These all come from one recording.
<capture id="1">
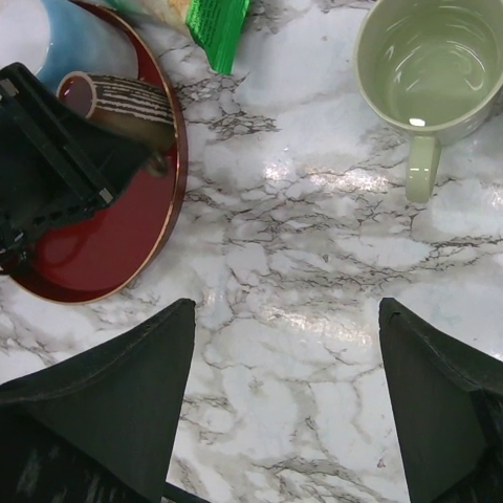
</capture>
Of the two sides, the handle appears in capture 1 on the right.
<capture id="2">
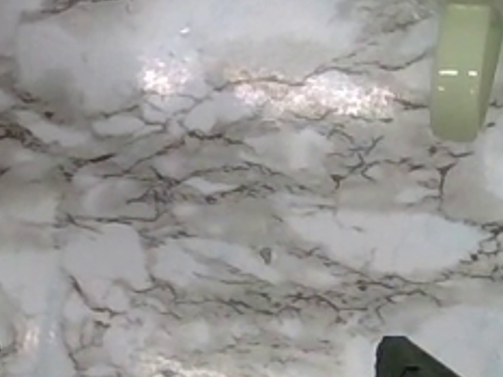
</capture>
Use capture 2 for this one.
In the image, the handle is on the right.
